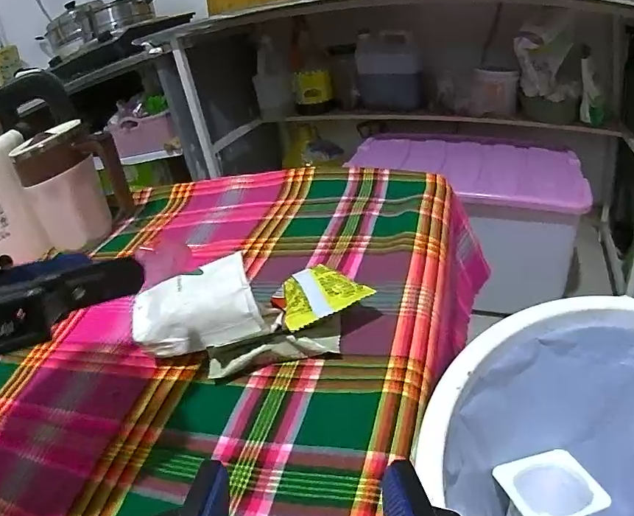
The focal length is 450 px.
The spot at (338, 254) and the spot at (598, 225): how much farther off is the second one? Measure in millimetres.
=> 851 millimeters
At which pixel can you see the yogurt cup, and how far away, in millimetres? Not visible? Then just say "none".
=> (552, 492), 218 millimeters
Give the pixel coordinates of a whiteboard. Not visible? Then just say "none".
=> none
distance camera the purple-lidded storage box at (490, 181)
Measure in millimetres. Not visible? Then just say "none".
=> 854 millimeters
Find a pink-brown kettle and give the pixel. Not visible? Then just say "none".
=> (62, 190)
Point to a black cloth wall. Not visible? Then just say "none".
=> none
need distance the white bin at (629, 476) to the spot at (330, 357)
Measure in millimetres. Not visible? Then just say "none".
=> 233 millimeters
